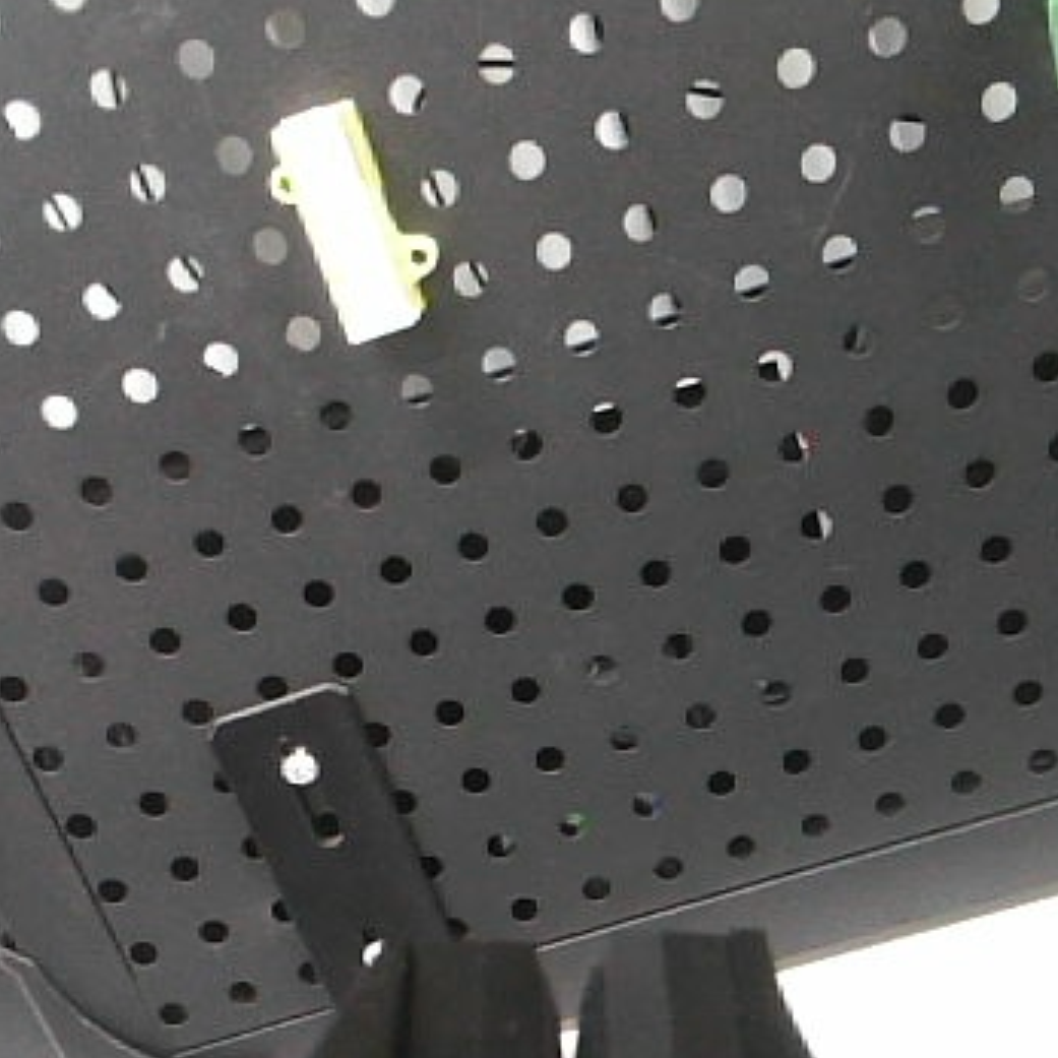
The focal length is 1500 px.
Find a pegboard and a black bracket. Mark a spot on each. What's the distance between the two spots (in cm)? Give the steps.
Pegboard: pixel (891, 446), depth ≈ 27.5 cm
Black bracket: pixel (309, 782), depth ≈ 29.7 cm
Offset in the image plane ≈ 12.7 cm
Depth offset = 29.7 − 27.5 = 2.2 cm
Straight-line distance = √(offset in the image plane² + depth offset²) = √(12.7² + 2.2²) = 12.9 cm
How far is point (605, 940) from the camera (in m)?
0.316
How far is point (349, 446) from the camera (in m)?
0.273
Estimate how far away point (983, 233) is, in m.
0.261
